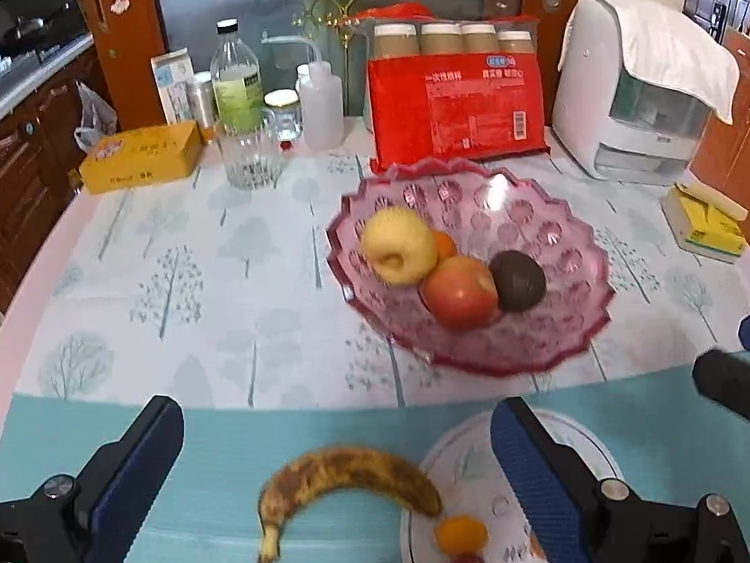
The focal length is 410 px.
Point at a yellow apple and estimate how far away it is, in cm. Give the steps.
Location: (396, 245)
Endpoints: (370, 217), (428, 275)
Size in the image = √((428 - 370)² + (275 - 217)²) = 82 px
True size ≈ 7.3 cm
Distance = focal length · true size / size in the image = 410 · 7.3 / 82 = 36.5 cm
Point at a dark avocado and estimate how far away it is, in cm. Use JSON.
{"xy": [518, 279], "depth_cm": 35.5}
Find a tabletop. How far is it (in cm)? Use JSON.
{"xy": [213, 304], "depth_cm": 41.7}
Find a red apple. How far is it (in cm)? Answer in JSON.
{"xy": [458, 290], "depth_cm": 34.0}
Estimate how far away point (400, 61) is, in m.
0.450
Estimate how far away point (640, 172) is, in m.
0.535
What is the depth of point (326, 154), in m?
0.592
